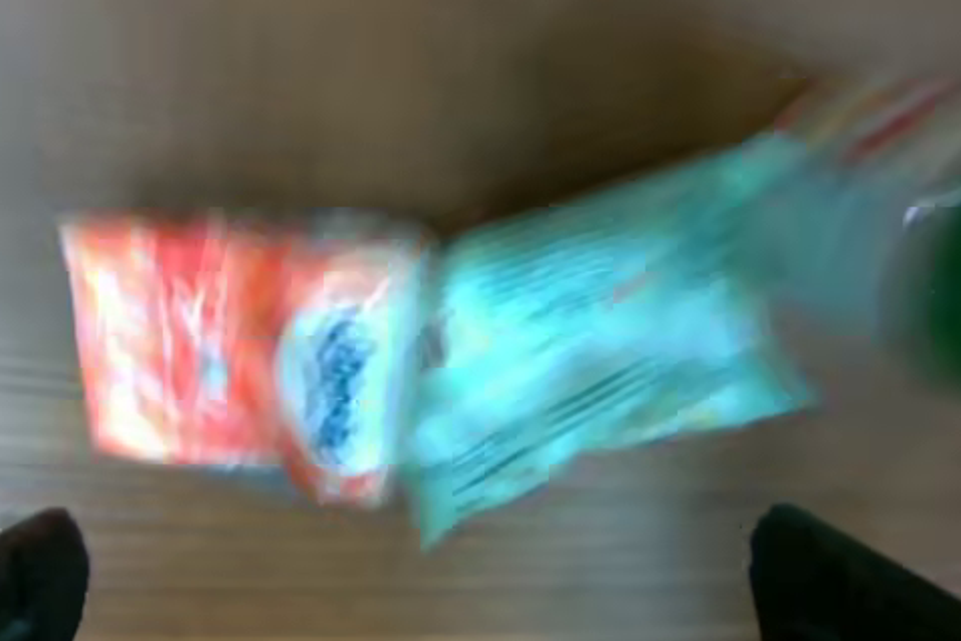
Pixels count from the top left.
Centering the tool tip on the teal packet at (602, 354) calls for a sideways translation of 0.046 meters to the right.
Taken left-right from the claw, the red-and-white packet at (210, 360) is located 0.044 meters to the left.
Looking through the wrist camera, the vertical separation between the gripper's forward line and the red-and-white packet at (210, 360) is 0.003 meters up.
